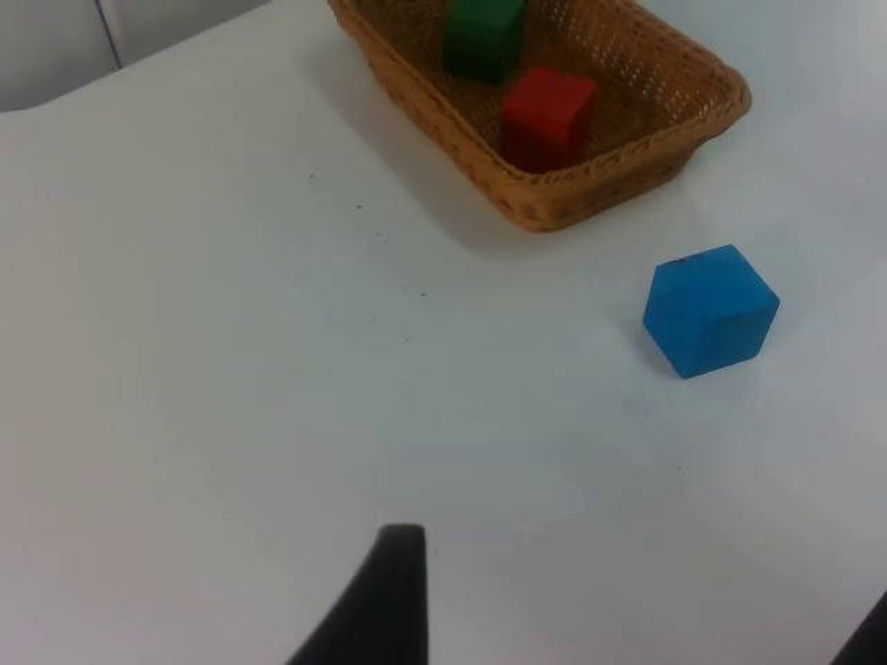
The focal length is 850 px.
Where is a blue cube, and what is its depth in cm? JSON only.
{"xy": [710, 311], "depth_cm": 46.3}
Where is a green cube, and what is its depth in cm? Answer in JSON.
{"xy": [482, 35], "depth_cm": 63.2}
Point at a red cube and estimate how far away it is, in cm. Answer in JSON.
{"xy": [548, 117], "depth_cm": 55.6}
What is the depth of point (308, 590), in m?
0.42
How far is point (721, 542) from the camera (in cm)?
42.9
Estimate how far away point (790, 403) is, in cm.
48.3
